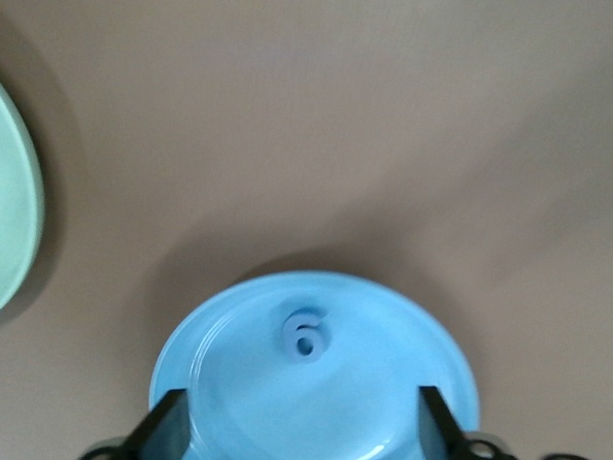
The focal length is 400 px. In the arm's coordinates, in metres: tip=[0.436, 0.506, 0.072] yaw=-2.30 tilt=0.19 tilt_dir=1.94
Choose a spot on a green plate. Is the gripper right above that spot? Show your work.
Green plate: pixel (22, 186)
Spot straight below the gripper: (322, 317)
Offset right in the picture: about -0.157 m
Offset up in the picture: about 0.078 m
Picture right, in the arm's axes = (cos(yaw), sin(yaw)) = (cos(-2.30), sin(-2.30)) = (-0.666, -0.746)
Picture up, in the arm's axes = (-sin(yaw), cos(yaw)) = (0.746, -0.666)
Move = offset right * picture right + offset up * picture up = -0.157 * (-0.666, -0.746) + 0.078 * (0.746, -0.666) = (0.163, 0.065) m
New position = tip + move = (0.436, 0.506) + (0.163, 0.065) = (0.599, 0.571) m
Distance to move = sqrt(0.163^2 + 0.065^2) = 0.175 m
Lined up (within 0.02 m)? 0.175 >= 0.02, so no
